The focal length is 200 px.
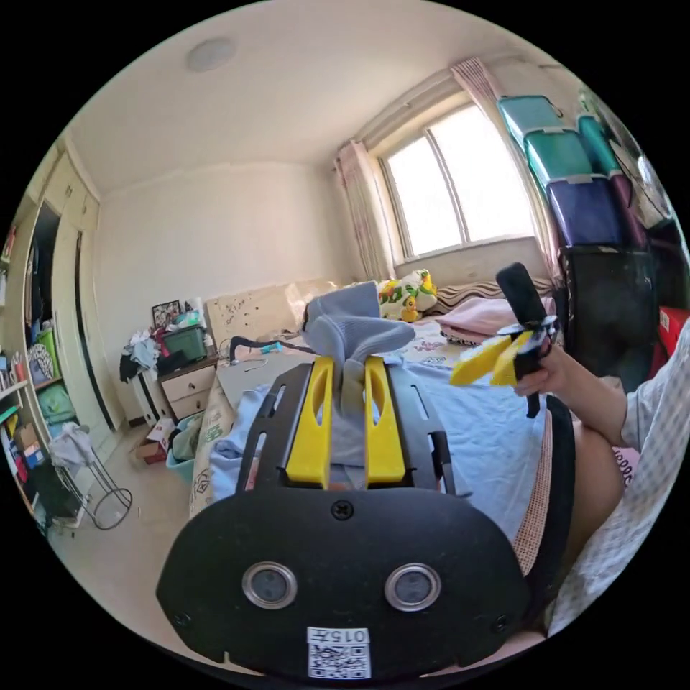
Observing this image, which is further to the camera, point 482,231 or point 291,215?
point 291,215

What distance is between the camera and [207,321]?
2.176 metres

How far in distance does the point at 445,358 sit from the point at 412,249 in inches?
95.71

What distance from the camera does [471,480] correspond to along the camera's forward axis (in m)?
0.207

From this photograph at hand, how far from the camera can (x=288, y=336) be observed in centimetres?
226.0

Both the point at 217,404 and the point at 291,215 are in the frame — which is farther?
the point at 291,215

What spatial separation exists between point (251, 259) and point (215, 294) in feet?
2.226

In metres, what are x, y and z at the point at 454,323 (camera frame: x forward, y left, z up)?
(0.824, -0.477, 0.127)

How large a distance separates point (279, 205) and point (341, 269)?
1463 mm

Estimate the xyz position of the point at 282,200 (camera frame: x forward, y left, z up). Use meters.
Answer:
(2.506, 1.005, 2.350)

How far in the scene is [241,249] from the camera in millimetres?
2324

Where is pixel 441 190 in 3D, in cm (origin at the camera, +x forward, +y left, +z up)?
(187.4, -117.1, 201.1)

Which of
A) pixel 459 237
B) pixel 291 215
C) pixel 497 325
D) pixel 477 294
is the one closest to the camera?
pixel 497 325

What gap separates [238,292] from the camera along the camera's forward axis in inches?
94.00

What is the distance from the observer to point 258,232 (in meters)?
2.412

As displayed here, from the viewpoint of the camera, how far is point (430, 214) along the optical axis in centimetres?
214.3

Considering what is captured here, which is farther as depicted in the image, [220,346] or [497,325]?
[220,346]

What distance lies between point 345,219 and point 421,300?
2160 millimetres

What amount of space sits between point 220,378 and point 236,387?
0.370 metres

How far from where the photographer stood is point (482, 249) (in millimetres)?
1644

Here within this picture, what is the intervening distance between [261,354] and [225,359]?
1.495ft

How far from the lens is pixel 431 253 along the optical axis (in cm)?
214.0

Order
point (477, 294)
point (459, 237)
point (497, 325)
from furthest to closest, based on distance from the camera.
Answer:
point (459, 237)
point (477, 294)
point (497, 325)
